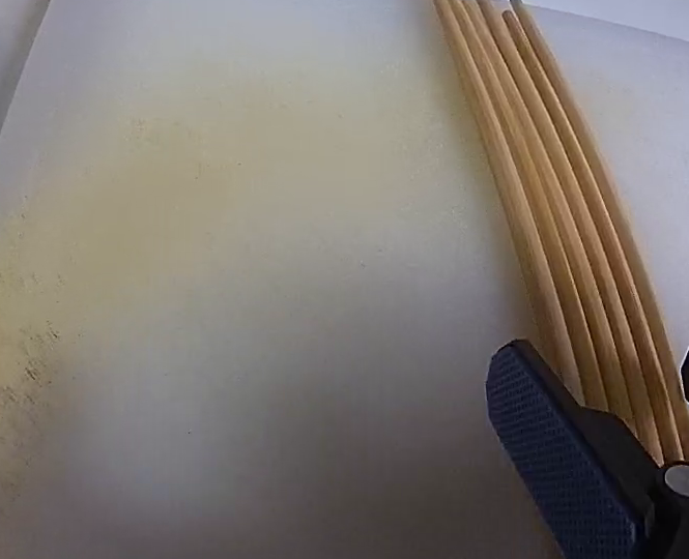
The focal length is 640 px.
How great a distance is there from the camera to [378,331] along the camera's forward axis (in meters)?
0.155

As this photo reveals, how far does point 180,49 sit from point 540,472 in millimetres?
156

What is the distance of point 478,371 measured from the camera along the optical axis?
155 millimetres

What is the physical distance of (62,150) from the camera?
158 millimetres

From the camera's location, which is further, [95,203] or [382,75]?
[382,75]

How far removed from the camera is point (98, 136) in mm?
163

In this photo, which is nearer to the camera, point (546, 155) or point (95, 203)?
point (95, 203)

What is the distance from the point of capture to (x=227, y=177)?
0.165m

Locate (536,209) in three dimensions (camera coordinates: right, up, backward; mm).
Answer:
(54, 18, -174)

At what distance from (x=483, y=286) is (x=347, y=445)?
5.6cm

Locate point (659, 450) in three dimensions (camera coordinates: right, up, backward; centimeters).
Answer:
(8.2, -4.7, -14.7)

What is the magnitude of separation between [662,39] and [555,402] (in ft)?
0.697

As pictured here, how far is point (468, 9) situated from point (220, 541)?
188 millimetres

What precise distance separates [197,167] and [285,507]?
9.1 centimetres

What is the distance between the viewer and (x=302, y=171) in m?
0.171

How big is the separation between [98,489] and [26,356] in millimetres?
36

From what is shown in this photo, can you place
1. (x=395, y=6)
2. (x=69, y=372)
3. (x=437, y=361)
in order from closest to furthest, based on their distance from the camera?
(x=69, y=372), (x=437, y=361), (x=395, y=6)

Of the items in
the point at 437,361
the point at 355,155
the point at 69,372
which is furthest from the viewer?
the point at 355,155

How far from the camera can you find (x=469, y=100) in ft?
0.636

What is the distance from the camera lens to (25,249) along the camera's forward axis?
0.144 metres

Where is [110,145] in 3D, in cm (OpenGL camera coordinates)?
(-6.4, 3.6, -16.2)

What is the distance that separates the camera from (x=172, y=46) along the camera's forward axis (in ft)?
0.598

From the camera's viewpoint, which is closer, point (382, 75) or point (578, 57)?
point (382, 75)
